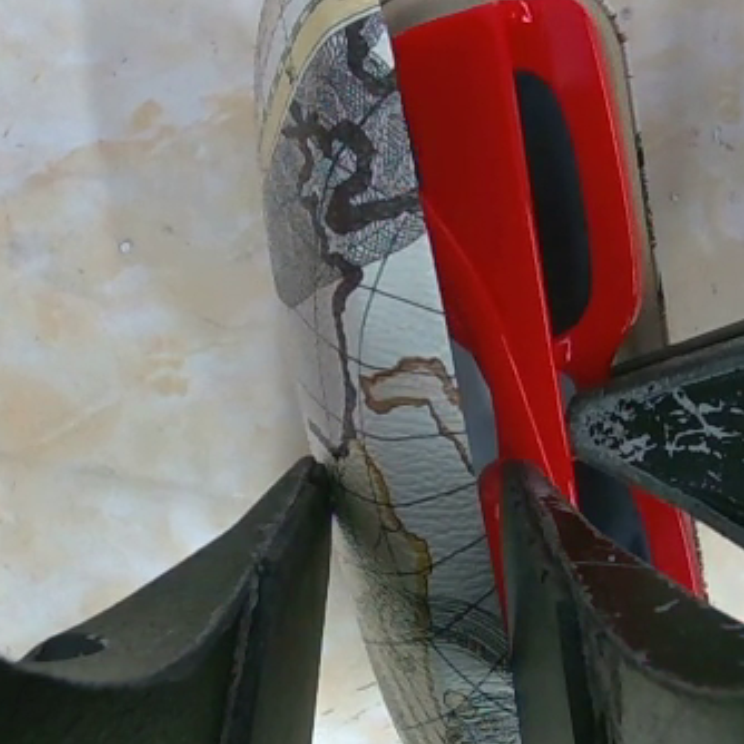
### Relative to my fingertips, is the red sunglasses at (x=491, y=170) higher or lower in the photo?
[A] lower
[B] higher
[B] higher

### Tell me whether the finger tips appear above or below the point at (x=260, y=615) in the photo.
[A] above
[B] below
[A] above

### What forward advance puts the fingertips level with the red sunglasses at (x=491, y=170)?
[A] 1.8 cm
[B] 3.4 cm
[B] 3.4 cm

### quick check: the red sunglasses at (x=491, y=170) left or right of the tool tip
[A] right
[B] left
[A] right

